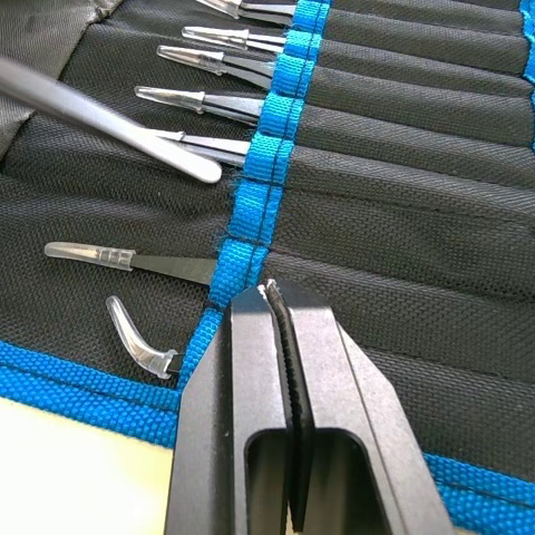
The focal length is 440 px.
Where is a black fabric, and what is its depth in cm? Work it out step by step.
Location: (464, 47)
Edges: (326, 24), (526, 55)
Apparent size = √((526 − 326)² + (55 − 24)²) = 202 px
Real size ≈ 8.3 cm
Distance = focal length × real size ÷ apparent size = 440 × 8.3 ÷ 202 = 18.1 cm
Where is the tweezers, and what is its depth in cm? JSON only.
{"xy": [20, 88], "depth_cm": 10.6}
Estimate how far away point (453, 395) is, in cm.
10.3
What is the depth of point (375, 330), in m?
0.112
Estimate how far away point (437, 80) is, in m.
0.169
